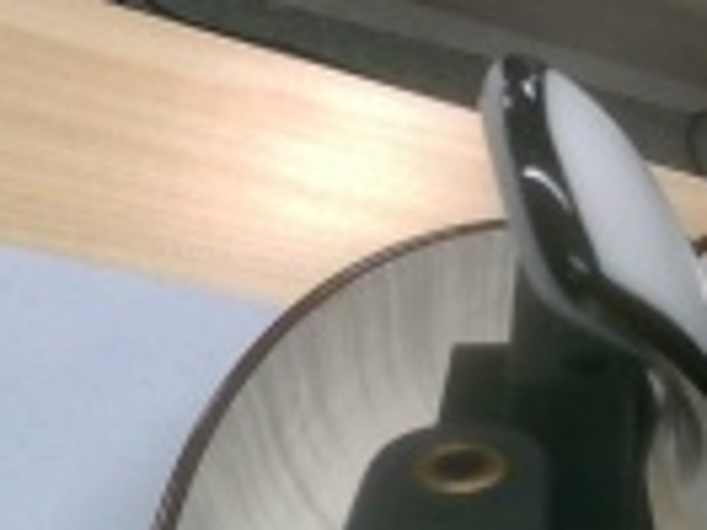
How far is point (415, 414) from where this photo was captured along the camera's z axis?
0.19m

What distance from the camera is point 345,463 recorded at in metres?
0.17

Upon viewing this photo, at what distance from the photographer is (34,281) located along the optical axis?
19.4 cm

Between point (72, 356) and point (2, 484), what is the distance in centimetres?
2.4

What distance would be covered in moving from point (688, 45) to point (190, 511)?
72.97 inches

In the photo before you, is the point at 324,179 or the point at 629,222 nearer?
the point at 629,222

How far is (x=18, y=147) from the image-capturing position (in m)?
0.24

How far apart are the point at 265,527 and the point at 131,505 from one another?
0.085 ft

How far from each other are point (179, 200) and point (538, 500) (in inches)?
7.50

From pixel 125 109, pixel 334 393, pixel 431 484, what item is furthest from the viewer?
pixel 125 109

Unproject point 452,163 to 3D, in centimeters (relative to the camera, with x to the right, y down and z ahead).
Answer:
(2.6, -2.6, 29.4)

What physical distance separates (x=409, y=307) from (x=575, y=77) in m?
1.54

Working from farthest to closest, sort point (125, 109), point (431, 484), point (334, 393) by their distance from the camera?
point (125, 109), point (334, 393), point (431, 484)

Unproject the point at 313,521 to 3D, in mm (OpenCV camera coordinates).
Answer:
(-5, 36, 167)

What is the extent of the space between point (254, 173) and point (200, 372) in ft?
0.27

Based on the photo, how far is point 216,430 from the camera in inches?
5.77

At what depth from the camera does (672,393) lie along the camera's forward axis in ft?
0.28

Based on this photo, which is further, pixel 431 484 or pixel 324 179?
pixel 324 179

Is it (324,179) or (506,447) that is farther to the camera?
(324,179)

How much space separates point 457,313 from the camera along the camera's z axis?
191 millimetres

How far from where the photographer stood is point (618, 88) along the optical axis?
5.624 feet

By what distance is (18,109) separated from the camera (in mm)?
253

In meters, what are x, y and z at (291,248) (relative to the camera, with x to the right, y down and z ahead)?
(-0.012, -0.004, 0.253)
